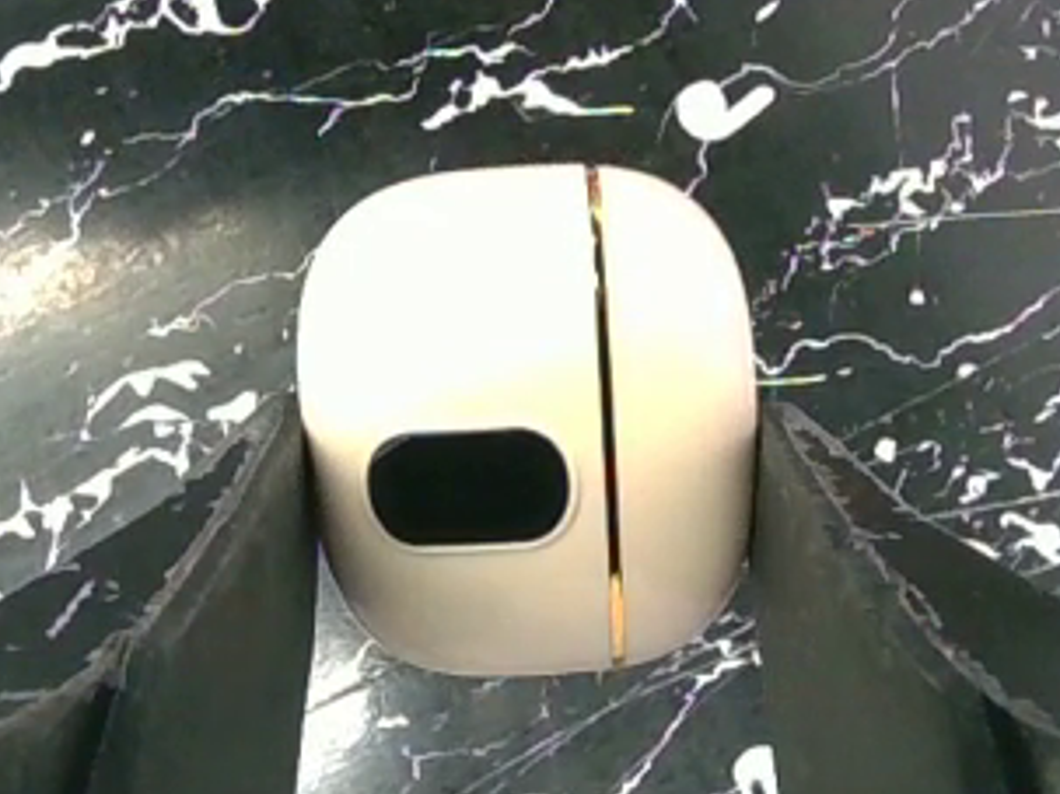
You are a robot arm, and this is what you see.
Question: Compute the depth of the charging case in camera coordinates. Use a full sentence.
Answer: From where the picture was taken, the charging case is about 4.9 in away.

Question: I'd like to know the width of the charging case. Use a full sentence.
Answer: The width of the charging case is 1.7 in.

